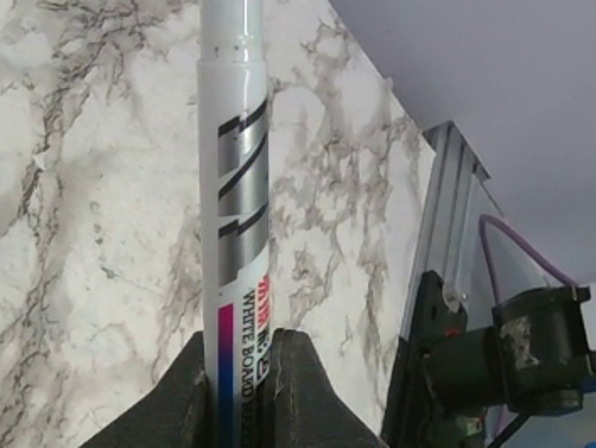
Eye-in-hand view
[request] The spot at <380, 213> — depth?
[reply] about 0.635 meters
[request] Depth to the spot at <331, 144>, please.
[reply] about 0.607 meters
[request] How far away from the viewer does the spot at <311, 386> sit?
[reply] about 0.110 meters
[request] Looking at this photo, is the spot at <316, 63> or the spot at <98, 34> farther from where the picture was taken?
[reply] the spot at <316, 63>
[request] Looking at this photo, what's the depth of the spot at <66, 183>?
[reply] about 0.377 meters
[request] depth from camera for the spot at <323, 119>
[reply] about 0.610 meters
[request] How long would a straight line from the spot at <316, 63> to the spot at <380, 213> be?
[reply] about 0.139 meters
